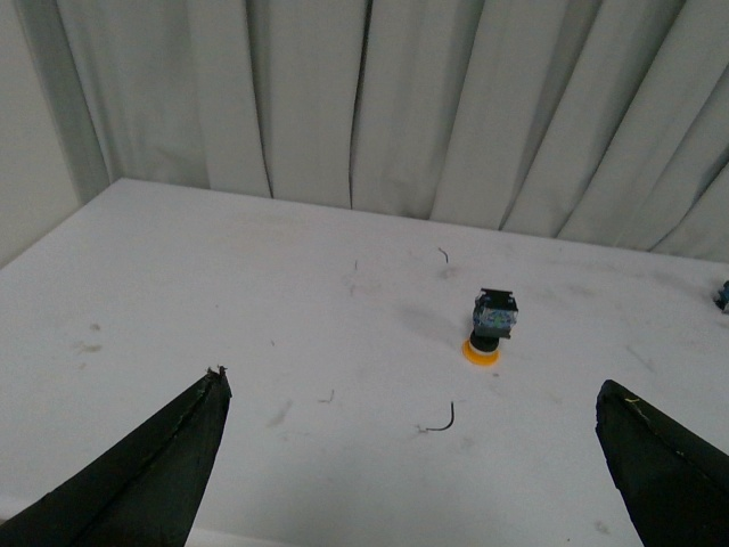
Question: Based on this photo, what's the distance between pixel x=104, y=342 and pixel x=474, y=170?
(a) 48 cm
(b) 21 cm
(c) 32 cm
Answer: (a) 48 cm

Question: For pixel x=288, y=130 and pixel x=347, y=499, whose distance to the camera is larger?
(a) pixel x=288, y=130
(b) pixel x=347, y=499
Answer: (a) pixel x=288, y=130

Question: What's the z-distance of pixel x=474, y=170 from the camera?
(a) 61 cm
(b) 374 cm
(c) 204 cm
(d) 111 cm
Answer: (a) 61 cm

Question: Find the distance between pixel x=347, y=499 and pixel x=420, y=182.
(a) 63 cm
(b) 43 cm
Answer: (b) 43 cm

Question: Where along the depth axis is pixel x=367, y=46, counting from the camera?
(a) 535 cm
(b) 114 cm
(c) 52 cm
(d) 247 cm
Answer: (c) 52 cm

